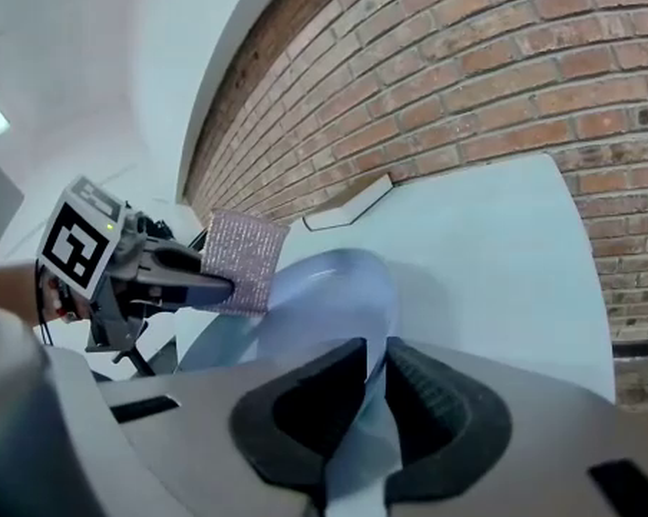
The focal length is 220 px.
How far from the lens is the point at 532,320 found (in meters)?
0.098

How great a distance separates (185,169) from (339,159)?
5.565 feet

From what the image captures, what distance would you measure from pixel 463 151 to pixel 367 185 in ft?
0.825

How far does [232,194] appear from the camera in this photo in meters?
1.443

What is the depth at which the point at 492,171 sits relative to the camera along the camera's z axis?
315 mm

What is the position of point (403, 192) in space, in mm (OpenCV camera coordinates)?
(187, -158, 476)

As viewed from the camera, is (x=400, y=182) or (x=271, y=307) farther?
(x=400, y=182)

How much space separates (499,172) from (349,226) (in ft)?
1.064

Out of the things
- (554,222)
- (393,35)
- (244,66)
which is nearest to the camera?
(554,222)

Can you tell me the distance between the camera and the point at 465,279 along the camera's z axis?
16.4 cm

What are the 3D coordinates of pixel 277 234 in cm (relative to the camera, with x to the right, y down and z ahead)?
(-5.5, -2.8, 25.7)

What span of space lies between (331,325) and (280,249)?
112 mm

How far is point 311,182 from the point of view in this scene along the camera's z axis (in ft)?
2.694

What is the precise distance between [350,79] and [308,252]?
469 millimetres

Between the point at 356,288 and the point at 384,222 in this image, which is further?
the point at 384,222

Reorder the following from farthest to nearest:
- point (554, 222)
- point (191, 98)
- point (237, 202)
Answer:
1. point (237, 202)
2. point (191, 98)
3. point (554, 222)

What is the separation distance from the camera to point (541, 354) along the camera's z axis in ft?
0.262

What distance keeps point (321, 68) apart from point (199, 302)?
0.654m

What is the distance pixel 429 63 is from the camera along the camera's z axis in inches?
12.42

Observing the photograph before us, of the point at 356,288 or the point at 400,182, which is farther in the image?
the point at 400,182

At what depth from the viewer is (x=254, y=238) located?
0.250 metres

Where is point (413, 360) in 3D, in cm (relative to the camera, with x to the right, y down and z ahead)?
(3.5, 4.4, 8.2)

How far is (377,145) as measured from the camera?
0.532 meters
